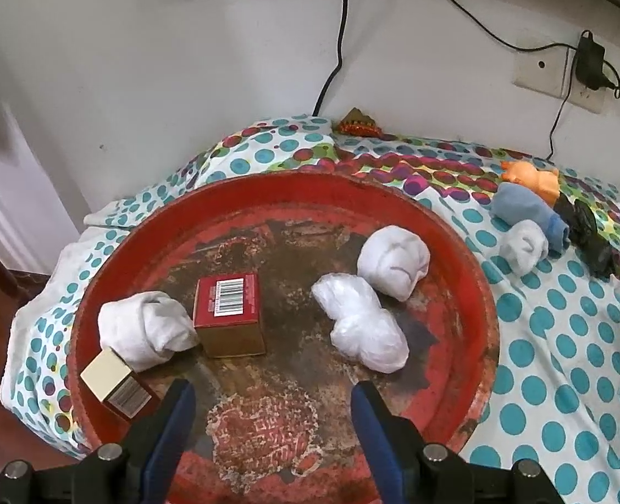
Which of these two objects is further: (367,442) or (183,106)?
(183,106)

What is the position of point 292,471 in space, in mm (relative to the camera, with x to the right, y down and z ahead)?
(-8, 134, 176)

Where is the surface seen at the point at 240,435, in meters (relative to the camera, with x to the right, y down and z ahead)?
(-0.044, 0.120, 0.194)

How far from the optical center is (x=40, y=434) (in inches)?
13.20

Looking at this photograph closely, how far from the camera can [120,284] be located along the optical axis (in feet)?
0.90

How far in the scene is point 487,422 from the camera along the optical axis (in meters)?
0.19

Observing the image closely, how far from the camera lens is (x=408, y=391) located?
0.21 m

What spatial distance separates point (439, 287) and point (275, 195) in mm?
193

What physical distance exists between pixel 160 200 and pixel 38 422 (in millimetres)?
421

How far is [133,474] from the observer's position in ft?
0.19

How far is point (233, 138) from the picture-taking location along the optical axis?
1.479 feet

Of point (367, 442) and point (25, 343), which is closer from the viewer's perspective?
point (367, 442)

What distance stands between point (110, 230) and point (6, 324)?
1.02 meters

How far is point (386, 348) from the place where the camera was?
0.669 feet

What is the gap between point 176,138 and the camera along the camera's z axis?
55.9cm

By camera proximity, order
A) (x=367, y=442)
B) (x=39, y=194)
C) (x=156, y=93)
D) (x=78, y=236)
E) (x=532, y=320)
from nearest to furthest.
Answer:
(x=367, y=442) < (x=532, y=320) < (x=156, y=93) < (x=39, y=194) < (x=78, y=236)

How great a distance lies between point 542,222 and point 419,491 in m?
0.31

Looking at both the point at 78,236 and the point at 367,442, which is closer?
the point at 367,442

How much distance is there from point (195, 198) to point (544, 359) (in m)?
0.35

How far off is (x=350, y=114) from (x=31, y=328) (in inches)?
24.33

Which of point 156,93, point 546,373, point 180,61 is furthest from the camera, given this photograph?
point 156,93

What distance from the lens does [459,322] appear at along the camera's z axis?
9.75 inches

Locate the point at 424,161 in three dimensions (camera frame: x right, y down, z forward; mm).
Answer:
(153, -122, 423)
